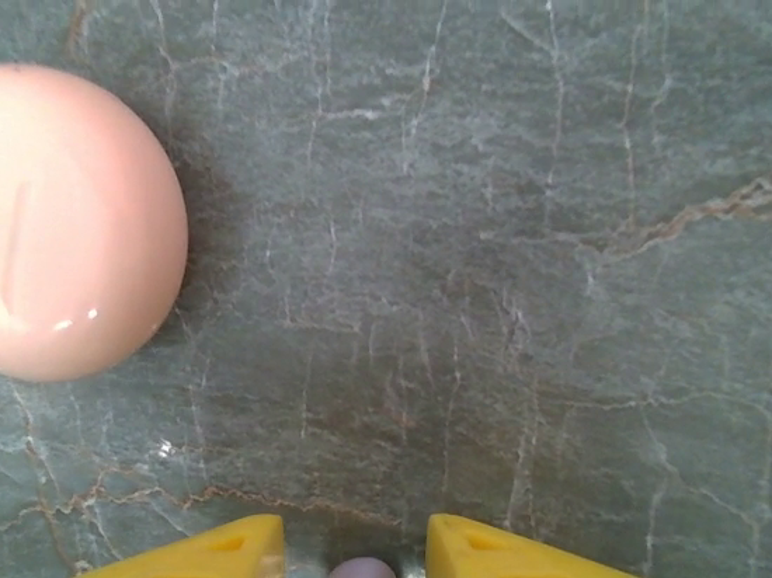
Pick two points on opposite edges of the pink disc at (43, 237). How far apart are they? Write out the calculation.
Actual size ≈ 4.8 cm
Endpoints: (43, 66), (43, 380)
Size in pixels = 380 - 66 = 314 px
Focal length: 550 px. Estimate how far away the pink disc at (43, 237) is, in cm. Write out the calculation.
Distance = focal length × actual size / size in pixels = 550 × 4.8 / 314 = 8.4 cm
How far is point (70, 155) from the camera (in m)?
0.076
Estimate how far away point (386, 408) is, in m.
0.092
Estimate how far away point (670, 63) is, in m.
0.075
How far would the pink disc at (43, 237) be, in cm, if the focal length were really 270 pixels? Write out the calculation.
Distance = focal length × actual size / size in pixels = 270 × 4.8 / 314 = 4.1 cm
